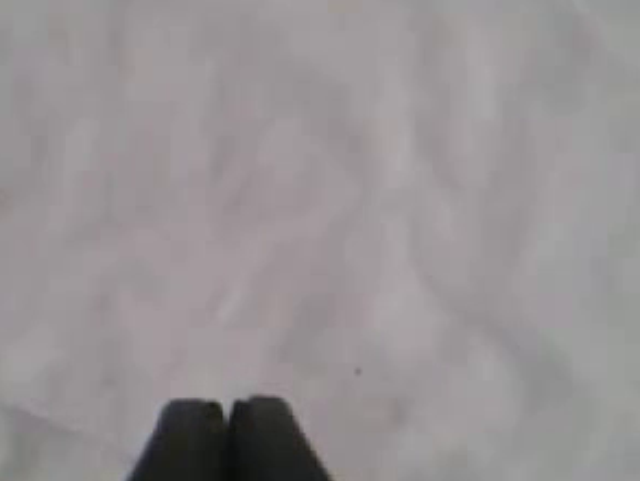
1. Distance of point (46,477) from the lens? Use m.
That's 0.200 m.
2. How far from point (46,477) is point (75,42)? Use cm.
Best guess: 8.1 cm.
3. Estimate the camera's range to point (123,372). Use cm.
Its depth is about 20.0 cm.
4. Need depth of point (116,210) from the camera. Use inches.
It's 7.7 in away.
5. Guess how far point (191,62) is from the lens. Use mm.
193 mm from the camera.
